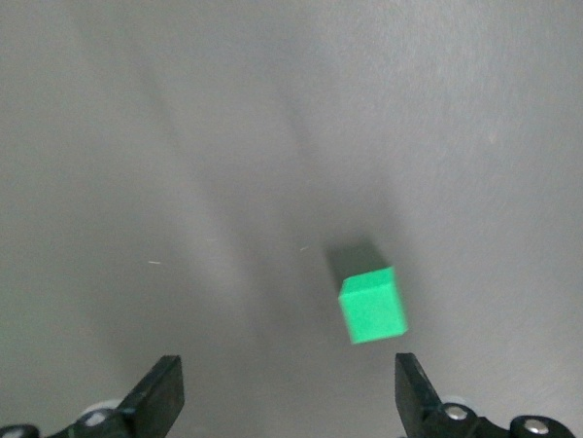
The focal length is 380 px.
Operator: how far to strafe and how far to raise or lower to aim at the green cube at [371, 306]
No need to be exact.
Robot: 5cm right and 1cm up should do it.
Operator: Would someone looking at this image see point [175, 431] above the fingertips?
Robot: No.
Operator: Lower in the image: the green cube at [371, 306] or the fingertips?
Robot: The fingertips are lower in the image.
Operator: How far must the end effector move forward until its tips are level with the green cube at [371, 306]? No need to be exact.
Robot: 8cm along the approach axis.
